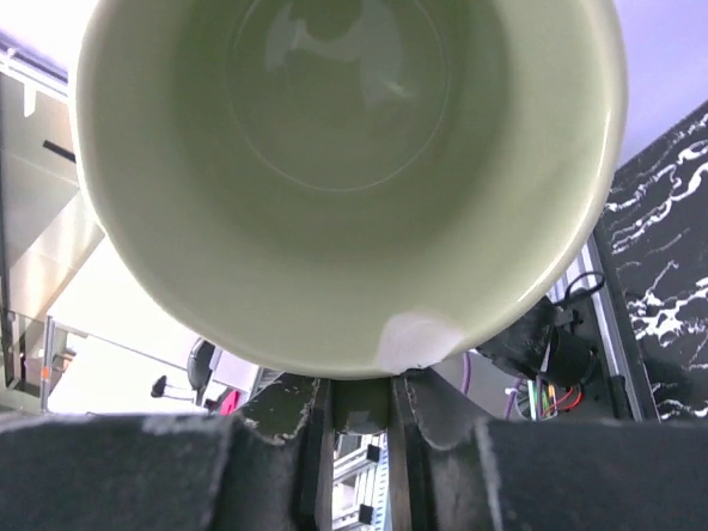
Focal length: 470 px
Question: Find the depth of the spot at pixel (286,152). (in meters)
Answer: 0.137 meters

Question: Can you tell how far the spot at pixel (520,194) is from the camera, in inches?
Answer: 4.1 inches

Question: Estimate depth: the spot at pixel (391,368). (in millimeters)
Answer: 99 millimeters

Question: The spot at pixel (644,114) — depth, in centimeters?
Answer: 60.3 centimeters

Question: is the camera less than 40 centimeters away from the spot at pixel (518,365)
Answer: no

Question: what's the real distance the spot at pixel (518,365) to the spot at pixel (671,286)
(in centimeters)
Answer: 18.3 centimeters

